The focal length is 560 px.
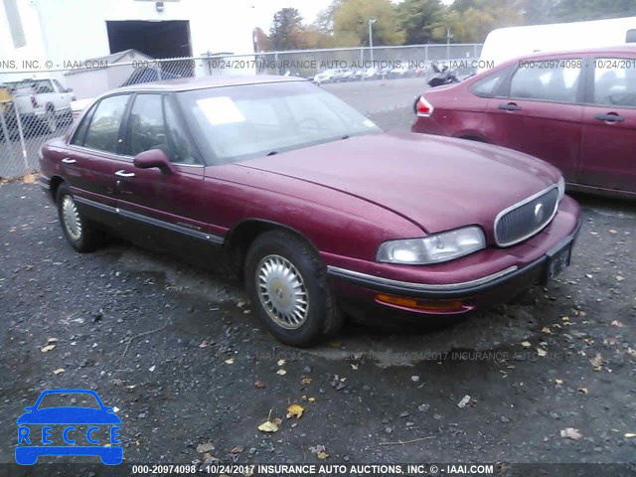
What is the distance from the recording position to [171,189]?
378cm

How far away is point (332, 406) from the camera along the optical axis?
283 cm

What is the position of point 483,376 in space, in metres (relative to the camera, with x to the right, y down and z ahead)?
(0.88, 0.73, 2.97)

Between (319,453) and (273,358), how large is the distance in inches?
33.9

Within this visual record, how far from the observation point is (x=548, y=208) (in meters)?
3.32

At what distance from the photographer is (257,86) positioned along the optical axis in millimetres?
4199

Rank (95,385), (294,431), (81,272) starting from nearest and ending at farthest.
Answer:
(294,431) < (95,385) < (81,272)

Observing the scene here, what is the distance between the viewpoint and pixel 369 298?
283cm

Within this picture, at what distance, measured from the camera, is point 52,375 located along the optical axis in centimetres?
330

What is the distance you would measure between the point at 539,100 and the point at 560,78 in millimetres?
275

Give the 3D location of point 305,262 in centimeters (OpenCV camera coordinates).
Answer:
(-7, 13, 308)

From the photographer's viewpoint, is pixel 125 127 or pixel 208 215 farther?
pixel 125 127

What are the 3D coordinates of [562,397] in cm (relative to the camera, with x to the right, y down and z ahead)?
(121, 79, 276)

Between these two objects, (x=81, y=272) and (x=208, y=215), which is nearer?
(x=208, y=215)

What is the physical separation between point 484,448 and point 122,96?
12.3 feet

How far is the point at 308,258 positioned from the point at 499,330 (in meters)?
1.28

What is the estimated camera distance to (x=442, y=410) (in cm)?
274

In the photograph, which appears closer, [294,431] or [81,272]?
[294,431]

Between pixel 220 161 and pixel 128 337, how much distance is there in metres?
1.30

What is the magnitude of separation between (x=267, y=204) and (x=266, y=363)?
0.92 metres

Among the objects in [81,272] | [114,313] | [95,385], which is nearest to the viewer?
[95,385]

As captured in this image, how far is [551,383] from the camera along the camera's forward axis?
288 cm

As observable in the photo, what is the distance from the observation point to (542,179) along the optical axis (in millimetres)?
3410
